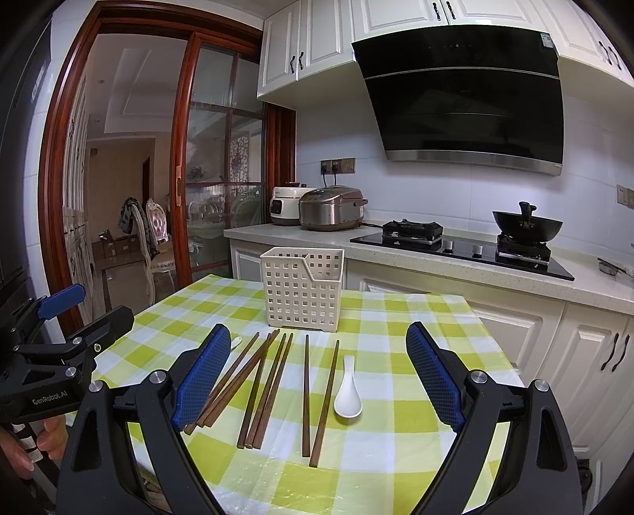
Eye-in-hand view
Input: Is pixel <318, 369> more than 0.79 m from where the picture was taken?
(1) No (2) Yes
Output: (1) No
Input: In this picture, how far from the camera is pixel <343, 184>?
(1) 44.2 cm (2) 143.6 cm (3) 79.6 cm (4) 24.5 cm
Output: (2) 143.6 cm
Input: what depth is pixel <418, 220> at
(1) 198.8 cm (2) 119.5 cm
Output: (2) 119.5 cm
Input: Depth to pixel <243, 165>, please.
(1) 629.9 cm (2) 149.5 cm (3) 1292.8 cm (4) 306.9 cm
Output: (2) 149.5 cm
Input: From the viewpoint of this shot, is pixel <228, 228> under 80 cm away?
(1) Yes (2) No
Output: (2) No
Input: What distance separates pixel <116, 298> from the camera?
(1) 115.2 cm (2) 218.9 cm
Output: (2) 218.9 cm
